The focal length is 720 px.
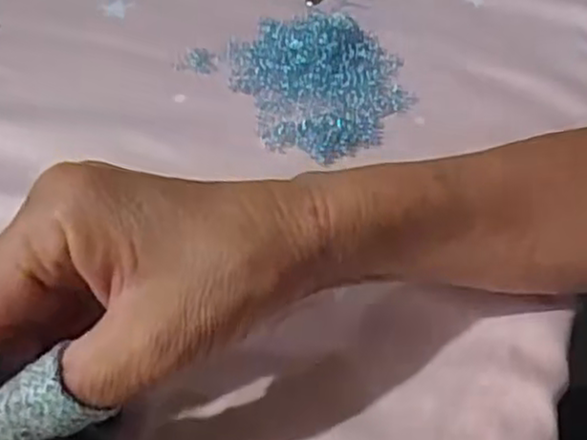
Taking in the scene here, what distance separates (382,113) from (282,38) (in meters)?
0.086

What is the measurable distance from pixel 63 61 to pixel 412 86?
22.0cm

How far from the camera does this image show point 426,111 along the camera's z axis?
408mm

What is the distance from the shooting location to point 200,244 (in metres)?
0.229

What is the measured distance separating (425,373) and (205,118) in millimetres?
199

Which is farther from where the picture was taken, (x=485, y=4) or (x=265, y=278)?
(x=485, y=4)

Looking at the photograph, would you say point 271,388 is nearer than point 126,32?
Yes

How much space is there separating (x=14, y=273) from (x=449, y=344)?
6.75 inches

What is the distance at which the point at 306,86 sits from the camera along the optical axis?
42.0cm

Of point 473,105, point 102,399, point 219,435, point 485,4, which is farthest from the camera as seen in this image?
point 485,4

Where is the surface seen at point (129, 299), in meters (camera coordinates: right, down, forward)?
(-0.049, 0.024, 0.228)

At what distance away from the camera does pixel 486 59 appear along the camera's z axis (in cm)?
43.9

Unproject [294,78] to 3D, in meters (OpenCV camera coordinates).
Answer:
(0.001, -0.083, 0.423)

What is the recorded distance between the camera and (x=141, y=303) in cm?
22.6

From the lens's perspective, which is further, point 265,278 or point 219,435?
point 219,435

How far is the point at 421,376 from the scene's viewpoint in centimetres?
29.7

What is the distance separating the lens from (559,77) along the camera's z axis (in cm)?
42.8

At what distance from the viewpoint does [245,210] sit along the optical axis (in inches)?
9.47

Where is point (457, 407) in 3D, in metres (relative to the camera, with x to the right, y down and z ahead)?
(0.065, 0.074, 0.286)

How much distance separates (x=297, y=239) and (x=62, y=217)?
7.2 centimetres

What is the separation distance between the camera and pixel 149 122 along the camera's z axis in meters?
0.417

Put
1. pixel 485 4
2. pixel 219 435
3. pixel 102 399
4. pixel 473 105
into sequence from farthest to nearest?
pixel 485 4 → pixel 473 105 → pixel 219 435 → pixel 102 399

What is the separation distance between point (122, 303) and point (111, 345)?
1.3 cm
